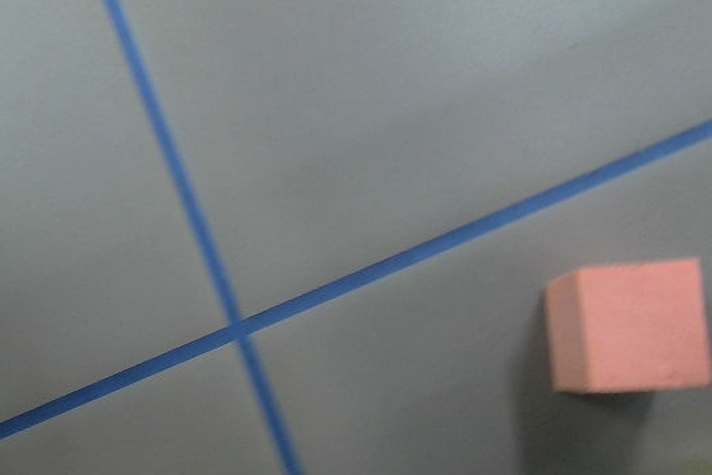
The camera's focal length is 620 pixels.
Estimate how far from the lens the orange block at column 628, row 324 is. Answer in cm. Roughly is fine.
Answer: Its depth is about 31 centimeters.
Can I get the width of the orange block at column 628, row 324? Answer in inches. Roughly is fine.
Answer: Close to 3 inches.
